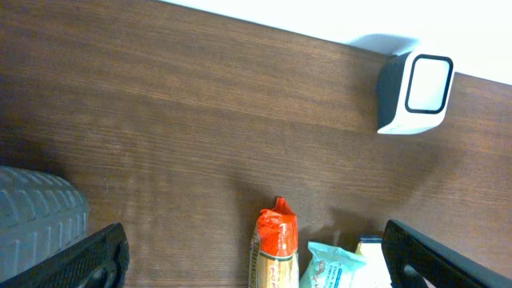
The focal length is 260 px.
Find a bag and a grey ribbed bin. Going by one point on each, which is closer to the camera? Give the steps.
Bag: pixel (274, 242), depth ≈ 33.2 cm
Grey ribbed bin: pixel (43, 205), depth ≈ 23.1 cm
Depths: 23.1 < 33.2
Closer: grey ribbed bin
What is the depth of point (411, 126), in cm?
41.0
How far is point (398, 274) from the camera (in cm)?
8.3
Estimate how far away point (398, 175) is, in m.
0.451
